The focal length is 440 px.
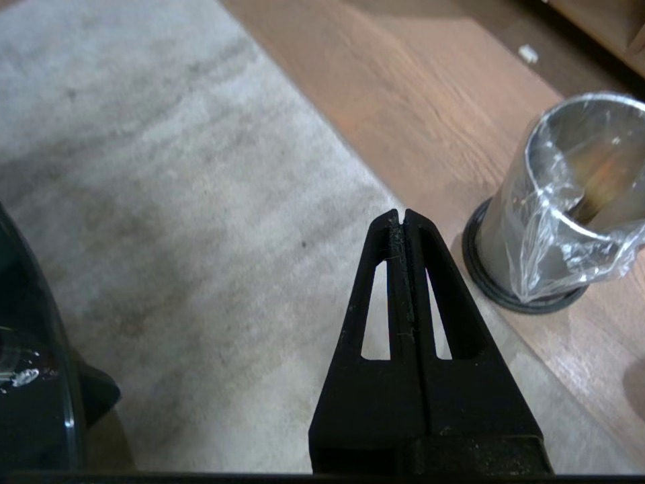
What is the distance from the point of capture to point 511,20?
99.3cm

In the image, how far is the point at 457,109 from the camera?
91.5cm

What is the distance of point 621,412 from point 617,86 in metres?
0.672

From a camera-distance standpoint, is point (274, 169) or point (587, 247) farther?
point (274, 169)

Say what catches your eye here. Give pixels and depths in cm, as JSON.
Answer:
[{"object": "rug", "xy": [168, 202], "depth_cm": 88.5}]

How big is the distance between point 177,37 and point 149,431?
2.792 ft

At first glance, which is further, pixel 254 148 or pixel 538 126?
pixel 254 148

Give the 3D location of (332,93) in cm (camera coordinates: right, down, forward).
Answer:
(2.3, -32.3, 96.2)

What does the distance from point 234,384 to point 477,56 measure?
0.852 metres

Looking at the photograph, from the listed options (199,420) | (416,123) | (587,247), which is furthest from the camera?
(416,123)

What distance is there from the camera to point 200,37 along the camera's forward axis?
3.450 feet

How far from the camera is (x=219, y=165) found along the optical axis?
0.907m

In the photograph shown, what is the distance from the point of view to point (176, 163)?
0.919m

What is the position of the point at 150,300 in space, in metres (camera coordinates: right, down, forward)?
(-0.305, 0.107, 0.809)

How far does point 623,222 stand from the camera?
52.5 centimetres

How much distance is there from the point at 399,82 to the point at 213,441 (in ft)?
2.595

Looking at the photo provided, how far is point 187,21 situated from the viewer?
1.077 metres

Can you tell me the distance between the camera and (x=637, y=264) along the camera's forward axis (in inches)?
28.96
